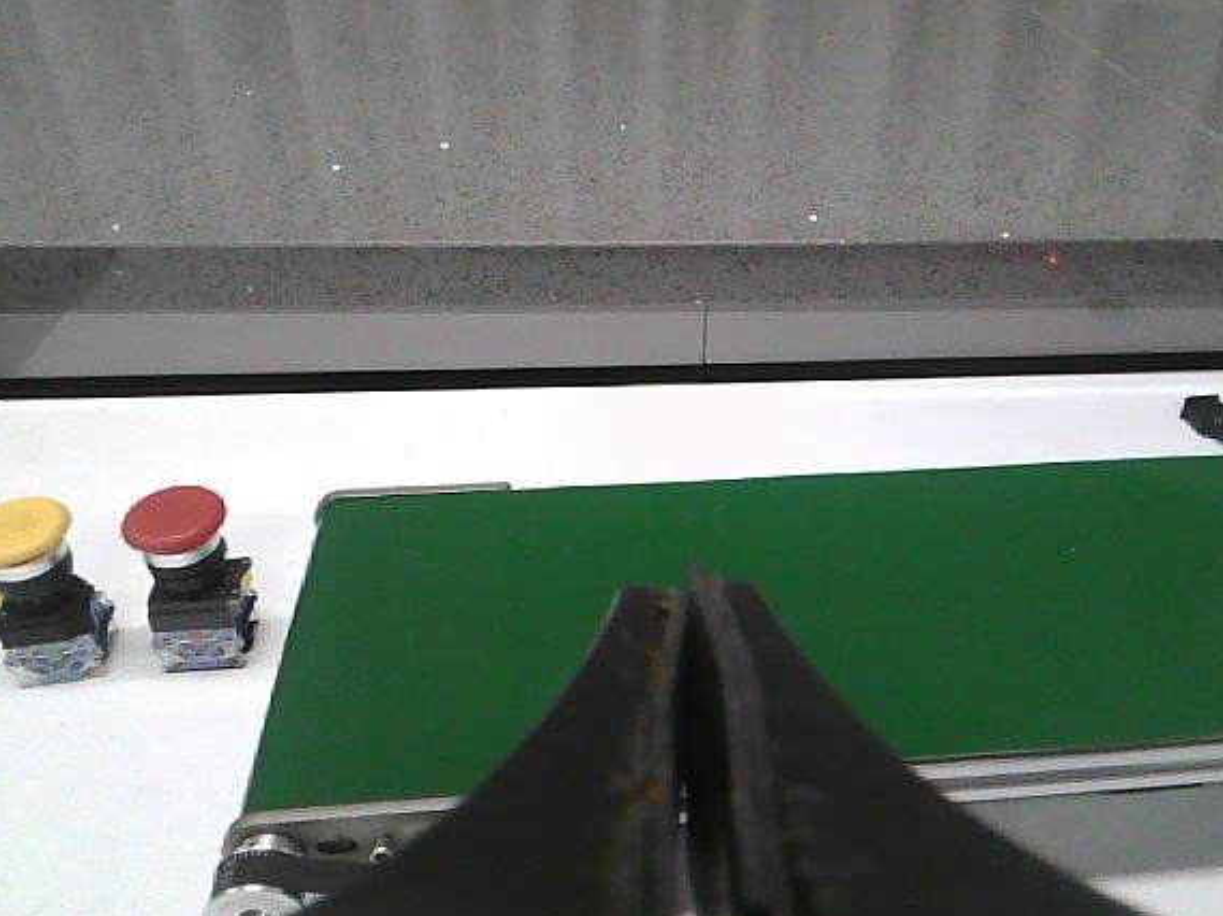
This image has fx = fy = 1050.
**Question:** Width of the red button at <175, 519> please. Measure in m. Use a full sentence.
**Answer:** The real-world width of the red button at <175, 519> is close to 0.038m.

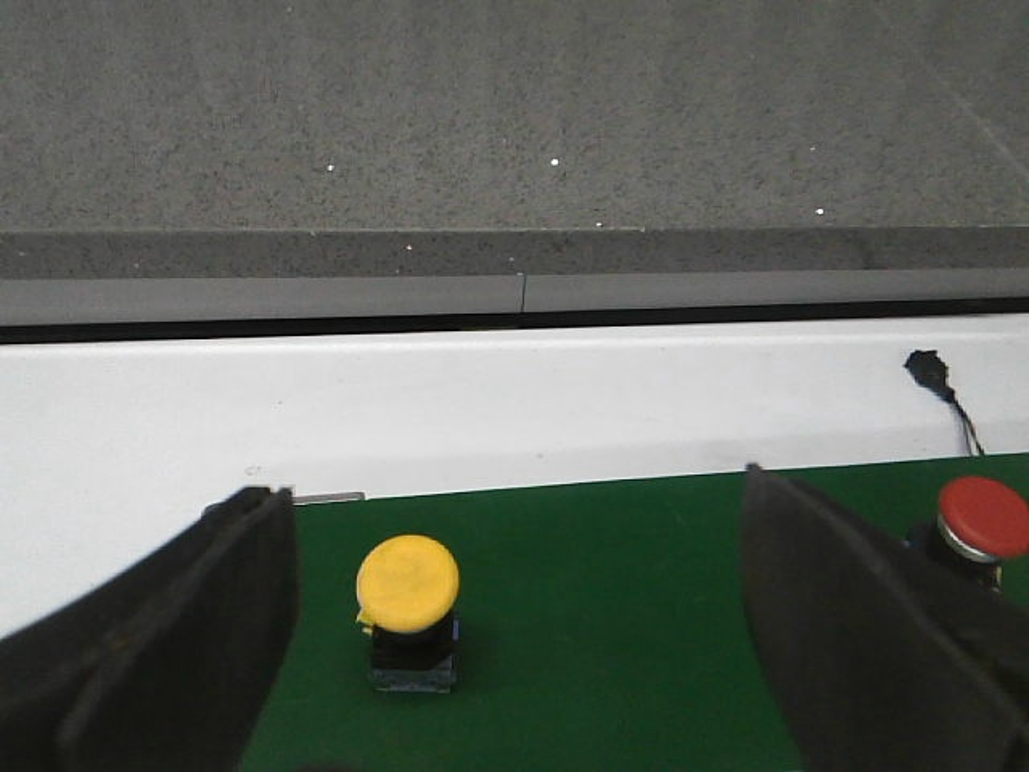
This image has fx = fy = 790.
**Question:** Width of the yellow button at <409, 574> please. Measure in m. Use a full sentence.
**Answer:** The real-world width of the yellow button at <409, 574> is close to 0.036m.

